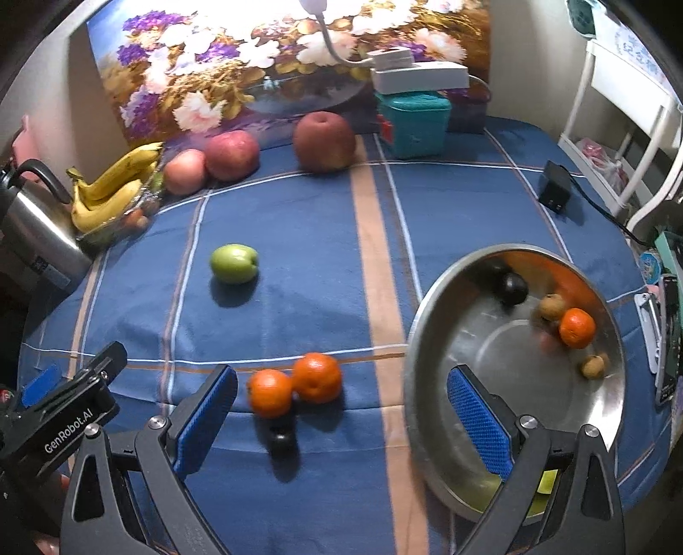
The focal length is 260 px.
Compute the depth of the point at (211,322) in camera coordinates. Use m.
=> 0.222 metres
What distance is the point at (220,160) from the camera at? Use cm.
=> 27.6 centimetres
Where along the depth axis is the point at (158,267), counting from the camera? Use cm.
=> 26.2 centimetres
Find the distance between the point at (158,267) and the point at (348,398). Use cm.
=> 26.4 centimetres
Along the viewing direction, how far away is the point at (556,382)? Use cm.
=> 16.2 centimetres
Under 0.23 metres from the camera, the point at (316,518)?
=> yes
